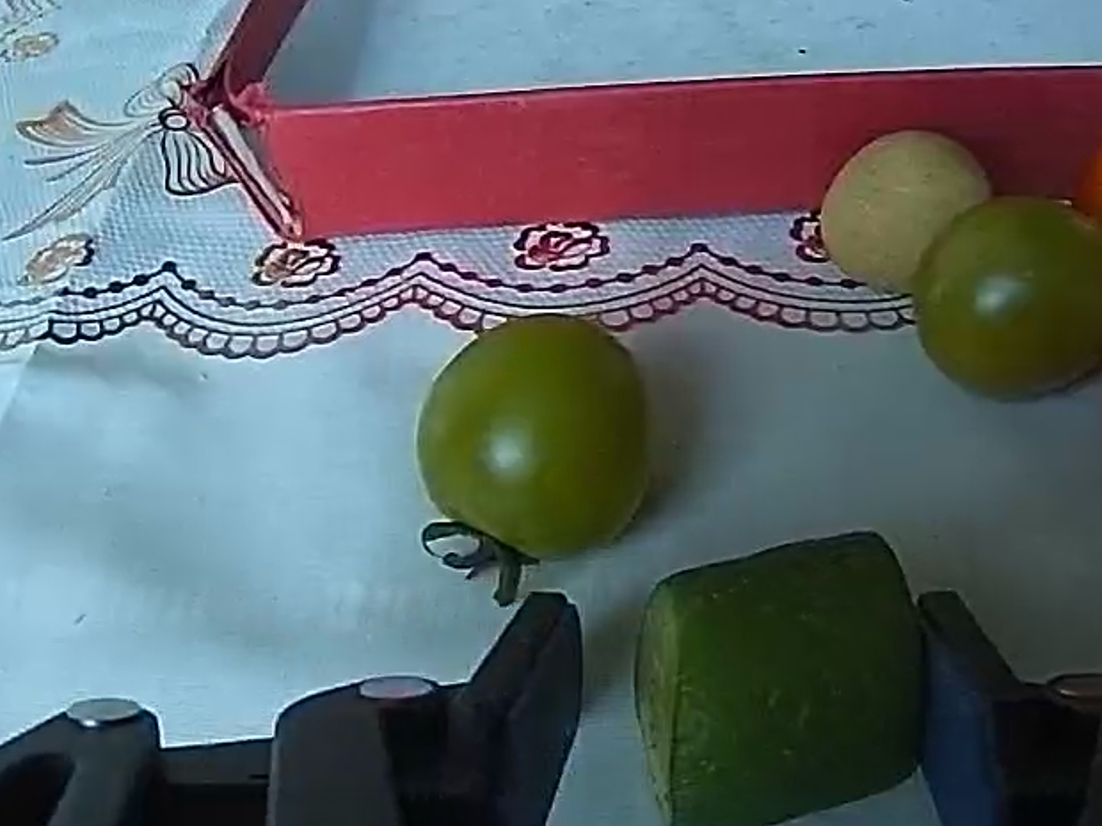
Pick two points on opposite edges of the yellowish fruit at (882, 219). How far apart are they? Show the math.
Real size ≈ 3.1 cm
Edge pixels: (839, 271), (952, 138)
Size in pixels = √((952 - 839)² + (271 - 138)²) = 175 px
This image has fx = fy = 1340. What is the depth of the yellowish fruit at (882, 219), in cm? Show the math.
Distance = focal length × real size / size in pixels = 1340 × 3.1 / 175 = 23.7 cm
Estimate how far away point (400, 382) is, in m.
0.223
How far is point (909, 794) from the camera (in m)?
0.157
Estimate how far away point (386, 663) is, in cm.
17.4
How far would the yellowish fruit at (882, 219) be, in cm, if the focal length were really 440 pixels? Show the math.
Distance = focal length × real size / size in pixels = 440 × 3.1 / 175 = 7.8 cm
